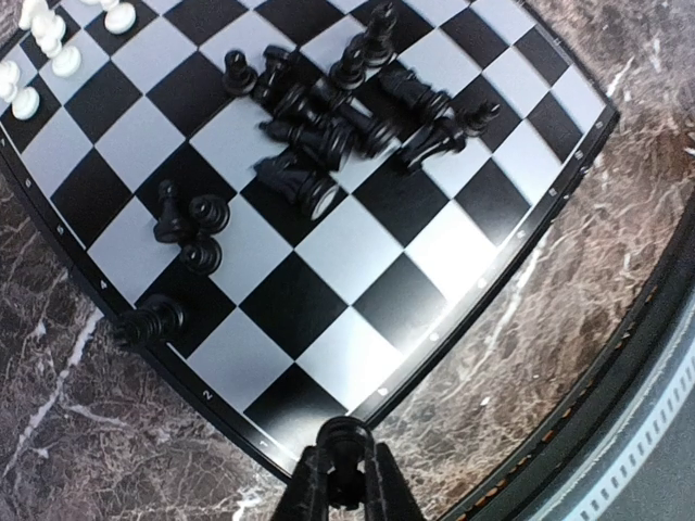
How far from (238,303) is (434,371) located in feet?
0.319

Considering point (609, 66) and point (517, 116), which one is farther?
point (609, 66)

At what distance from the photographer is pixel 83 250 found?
0.436 feet

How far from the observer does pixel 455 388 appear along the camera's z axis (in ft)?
0.563

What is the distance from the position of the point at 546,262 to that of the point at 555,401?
0.268ft

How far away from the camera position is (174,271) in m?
0.139

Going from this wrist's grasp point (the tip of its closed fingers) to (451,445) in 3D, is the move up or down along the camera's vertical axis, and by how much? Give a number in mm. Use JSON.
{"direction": "down", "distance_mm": 41}

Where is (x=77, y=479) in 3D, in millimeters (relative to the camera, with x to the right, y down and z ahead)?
(-141, 117, 143)

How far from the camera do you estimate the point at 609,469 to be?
0.185 m

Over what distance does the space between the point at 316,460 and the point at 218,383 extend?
0.246 ft

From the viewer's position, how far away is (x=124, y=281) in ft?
0.445

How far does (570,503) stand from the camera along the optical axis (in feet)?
0.590

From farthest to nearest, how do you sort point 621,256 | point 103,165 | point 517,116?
point 621,256 > point 517,116 > point 103,165

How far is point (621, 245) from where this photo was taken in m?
0.190

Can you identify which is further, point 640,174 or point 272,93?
point 640,174

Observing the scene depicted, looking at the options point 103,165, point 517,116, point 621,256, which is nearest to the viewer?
point 103,165

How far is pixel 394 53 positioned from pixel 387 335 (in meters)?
0.126

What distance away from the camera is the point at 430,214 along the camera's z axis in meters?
0.153

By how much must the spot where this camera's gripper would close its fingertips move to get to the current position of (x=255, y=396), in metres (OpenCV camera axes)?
(-0.036, 0.001, 0.050)

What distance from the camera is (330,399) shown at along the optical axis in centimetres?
14.7

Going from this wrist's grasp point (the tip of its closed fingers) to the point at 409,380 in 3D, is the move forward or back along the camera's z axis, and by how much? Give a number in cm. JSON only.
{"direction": "forward", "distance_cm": 5.8}

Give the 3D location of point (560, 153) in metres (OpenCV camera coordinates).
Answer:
(0.116, -0.056, 0.164)

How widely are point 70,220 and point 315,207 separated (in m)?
0.108

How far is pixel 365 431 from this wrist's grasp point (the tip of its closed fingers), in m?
0.010

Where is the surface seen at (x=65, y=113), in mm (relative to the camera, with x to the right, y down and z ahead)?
(-126, -69, 131)

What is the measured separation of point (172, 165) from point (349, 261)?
8.2 centimetres

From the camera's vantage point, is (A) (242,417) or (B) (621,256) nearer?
(A) (242,417)
